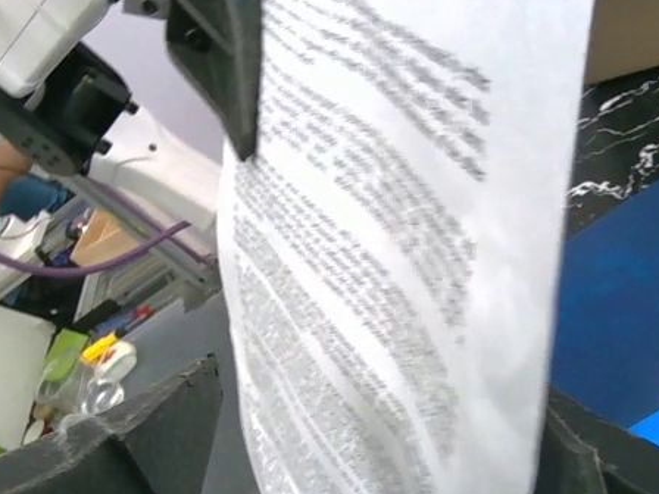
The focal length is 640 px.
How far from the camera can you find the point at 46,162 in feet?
1.78

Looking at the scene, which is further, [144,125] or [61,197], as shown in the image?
[61,197]

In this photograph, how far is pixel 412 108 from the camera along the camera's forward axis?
0.11 m

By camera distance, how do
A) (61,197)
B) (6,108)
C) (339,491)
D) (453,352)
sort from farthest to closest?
(61,197) > (6,108) > (339,491) > (453,352)

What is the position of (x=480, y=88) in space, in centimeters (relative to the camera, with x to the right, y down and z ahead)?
(2.1, -2.2, 9.0)

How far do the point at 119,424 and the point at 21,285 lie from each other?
1719mm

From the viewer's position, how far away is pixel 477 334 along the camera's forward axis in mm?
98

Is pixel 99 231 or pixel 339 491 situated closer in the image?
pixel 339 491

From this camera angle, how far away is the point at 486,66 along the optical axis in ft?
0.29

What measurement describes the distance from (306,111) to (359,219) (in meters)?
0.04

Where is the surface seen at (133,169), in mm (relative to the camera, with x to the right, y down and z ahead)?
(-163, -64, 557)

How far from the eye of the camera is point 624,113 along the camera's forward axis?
669 mm

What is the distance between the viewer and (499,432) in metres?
0.10

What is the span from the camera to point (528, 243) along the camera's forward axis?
8.5 centimetres

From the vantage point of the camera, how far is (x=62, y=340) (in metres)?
2.96

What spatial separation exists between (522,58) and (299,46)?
9.3 cm

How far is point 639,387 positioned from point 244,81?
405mm
